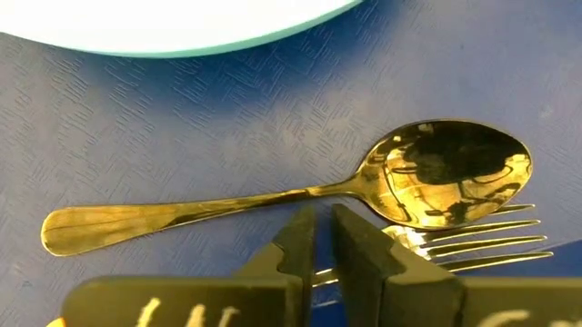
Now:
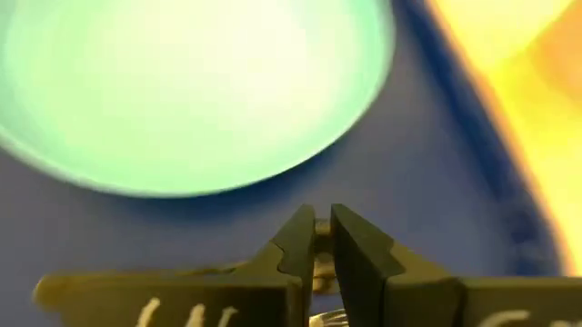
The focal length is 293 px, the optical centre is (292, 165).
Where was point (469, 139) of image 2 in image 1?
out of view
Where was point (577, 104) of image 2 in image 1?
out of view
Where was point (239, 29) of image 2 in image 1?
out of view
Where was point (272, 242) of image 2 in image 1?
on the gripper
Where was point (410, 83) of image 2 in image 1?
out of view
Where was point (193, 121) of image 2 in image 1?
out of view
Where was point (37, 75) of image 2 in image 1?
out of view
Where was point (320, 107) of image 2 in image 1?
out of view
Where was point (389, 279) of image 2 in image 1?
on the gripper
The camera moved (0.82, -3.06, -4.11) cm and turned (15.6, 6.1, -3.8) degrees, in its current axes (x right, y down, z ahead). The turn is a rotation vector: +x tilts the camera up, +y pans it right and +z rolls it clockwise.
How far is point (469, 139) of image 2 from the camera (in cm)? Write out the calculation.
Match in image 1: out of view, so can't triangulate
Estimated depth ≈ 20.0 cm
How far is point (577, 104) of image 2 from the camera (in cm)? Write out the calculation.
Match in image 1: out of view, so can't triangulate
Estimated depth ≈ 22.6 cm
